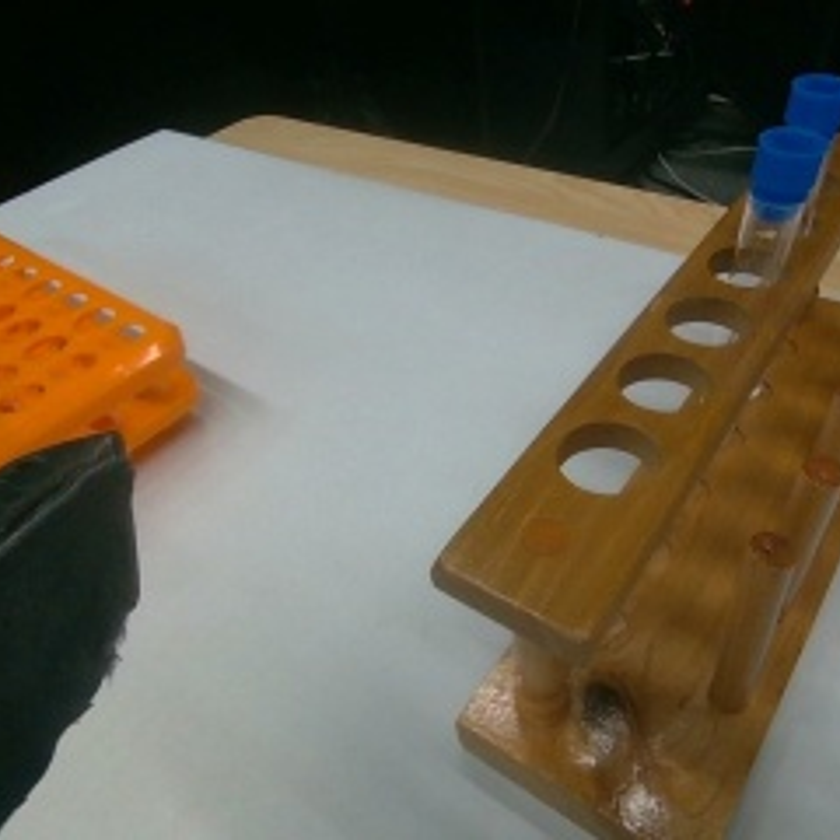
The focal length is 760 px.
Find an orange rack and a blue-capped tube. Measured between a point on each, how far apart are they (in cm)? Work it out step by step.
Orange rack: at (12, 358), depth ≈ 29.6 cm
Blue-capped tube: at (789, 148), depth ≈ 19.4 cm
Offset in the image plane ≈ 25.9 cm
Depth offset = 29.6 - 19.4 = 10.2 cm
Distance = √(offset in the image plane² + depth offset²) = √(25.9² + 10.2²) = 27.8 cm
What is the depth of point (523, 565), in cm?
15.0
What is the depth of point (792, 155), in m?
0.184
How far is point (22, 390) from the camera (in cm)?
28.3
